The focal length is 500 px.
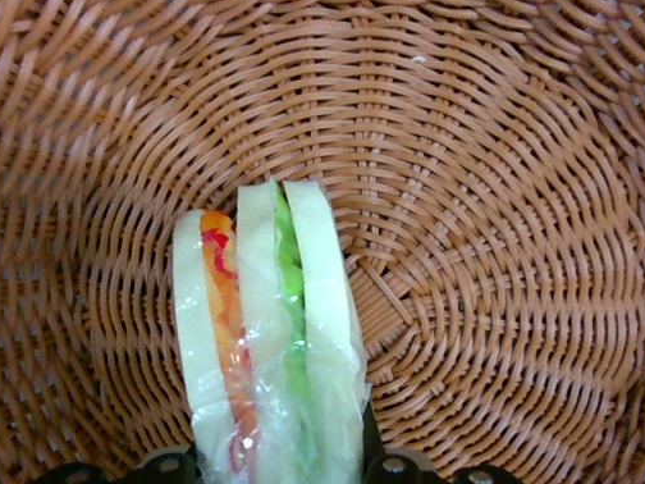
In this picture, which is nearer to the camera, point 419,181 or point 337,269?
point 337,269

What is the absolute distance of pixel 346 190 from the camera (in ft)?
0.602

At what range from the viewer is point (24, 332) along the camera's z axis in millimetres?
181

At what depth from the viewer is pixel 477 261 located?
181mm

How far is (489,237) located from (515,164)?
0.090 feet

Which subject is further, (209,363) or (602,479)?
(602,479)

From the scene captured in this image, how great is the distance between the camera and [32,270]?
18.3 centimetres

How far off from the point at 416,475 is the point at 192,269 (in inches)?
3.26

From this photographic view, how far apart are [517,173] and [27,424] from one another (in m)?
0.199

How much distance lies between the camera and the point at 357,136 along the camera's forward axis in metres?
0.181

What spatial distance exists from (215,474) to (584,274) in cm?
14.2

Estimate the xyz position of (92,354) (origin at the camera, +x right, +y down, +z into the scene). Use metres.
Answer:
(-0.092, 0.045, 0.198)

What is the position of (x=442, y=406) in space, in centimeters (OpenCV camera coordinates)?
(4.6, 6.4, 18.8)

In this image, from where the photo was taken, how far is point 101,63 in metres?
0.167

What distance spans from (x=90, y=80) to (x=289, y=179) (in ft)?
0.243

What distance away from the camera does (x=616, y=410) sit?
0.599ft

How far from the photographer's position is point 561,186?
17.6 centimetres

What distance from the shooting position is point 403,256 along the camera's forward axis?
184mm

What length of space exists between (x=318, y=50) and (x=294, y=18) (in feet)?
0.044

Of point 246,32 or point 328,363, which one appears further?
point 246,32

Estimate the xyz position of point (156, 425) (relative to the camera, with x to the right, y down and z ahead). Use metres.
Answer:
(-0.066, 0.074, 0.196)
